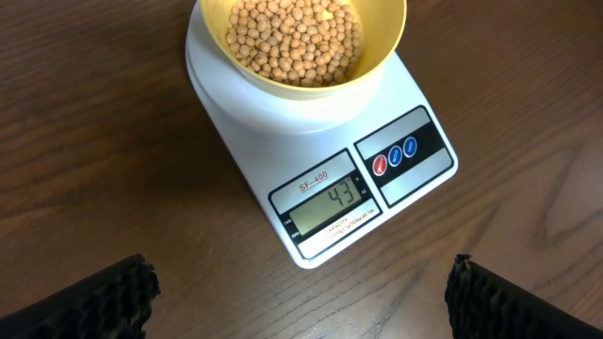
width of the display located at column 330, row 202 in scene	2 cm
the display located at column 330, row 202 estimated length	5 cm
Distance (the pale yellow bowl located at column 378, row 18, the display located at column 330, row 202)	13 cm
